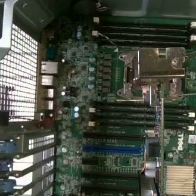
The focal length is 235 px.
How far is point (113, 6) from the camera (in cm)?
34.3
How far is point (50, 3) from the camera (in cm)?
29.4
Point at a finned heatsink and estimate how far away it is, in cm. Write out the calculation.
Position in the image: (180, 180)
Edge pixels: (180, 165), (180, 195)
Size in pixels = 195 - 165 = 30 px
Real size: about 4.6 cm
Distance from the camera = focal length * real size / size in pixels = 235 * 4.6 / 30 = 36.0 cm
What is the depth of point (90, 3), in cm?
32.9
